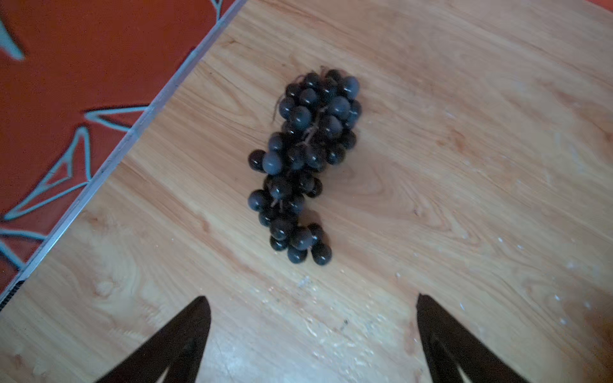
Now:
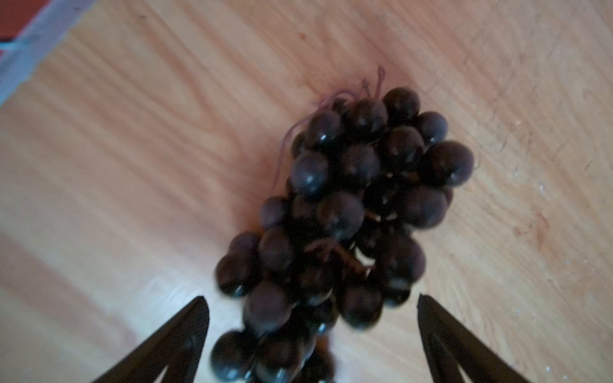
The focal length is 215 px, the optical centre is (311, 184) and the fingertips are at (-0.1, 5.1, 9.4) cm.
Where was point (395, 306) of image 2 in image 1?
[336, 157]
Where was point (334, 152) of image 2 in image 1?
[296, 96]
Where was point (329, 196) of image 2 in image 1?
[294, 109]
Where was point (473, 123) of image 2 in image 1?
[389, 86]
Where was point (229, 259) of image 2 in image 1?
[255, 153]
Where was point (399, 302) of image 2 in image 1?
[337, 153]
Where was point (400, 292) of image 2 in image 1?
[337, 149]
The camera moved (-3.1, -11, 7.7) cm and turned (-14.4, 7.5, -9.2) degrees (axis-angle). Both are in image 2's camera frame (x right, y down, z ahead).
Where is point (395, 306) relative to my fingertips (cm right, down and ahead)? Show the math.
Match in image 1: (336, 157)
Lens distortion: small
Corrected for the turn = (336, 157) rotated by (14.4, -7.5, 9.2) degrees = (317, 102)
Disparity in y = 102 - 306 = -204 px
Pixels from centre = 102 - 184 = -82 px
Depth = (focal length * move down - pixels from centre * move ahead) / disparity = (215 * (-11) - (-82) * 7.7) / (-204) = (-2365 - (-631.4)) / (-204) = -1733.6 / (-204) = 8.5 cm
Right of the camera ~ 3.3 cm
Down from the camera ~ 4.5 cm
Offset = (right, down, depth) - fingertips = (3.3, 4.5, 8.5) - (-0.1, 5.1, 9.4) = (3.4, -0.6, -0.9) cm
Between the fingers? maybe
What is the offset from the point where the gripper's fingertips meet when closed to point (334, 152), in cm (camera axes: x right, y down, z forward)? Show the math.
Match in image 1: (296, 96)
Lens distortion: small, but non-square pixels can throw off triangulation
Depth by eye ~ 8.9 cm
Right of the camera = (x - centre x) * depth / focal length = (334 - 311) * 8.9 / 215 = 1.0 cm
Down from the camera = (y - centre y) * depth / focal length = (152 - 184) * 8.9 / 215 = -1.3 cm
Offset = (right, down, depth) - fingertips = (1.0, -1.3, 8.9) - (-0.1, 5.1, 9.4) = (1.1, -6.4, -0.5) cm
Between the fingers? no
